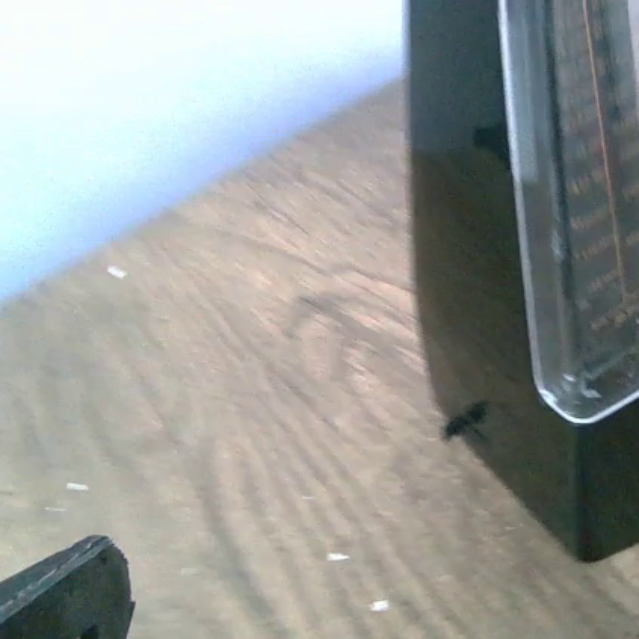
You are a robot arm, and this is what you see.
Relative to the gripper's current aim, how far over and up or down is the metronome?
=> About 0.046 meters right and 0.037 meters up.
How far in the gripper's pointing direction does the metronome lie beyond the fingertips?
=> The metronome is 0.073 meters ahead.
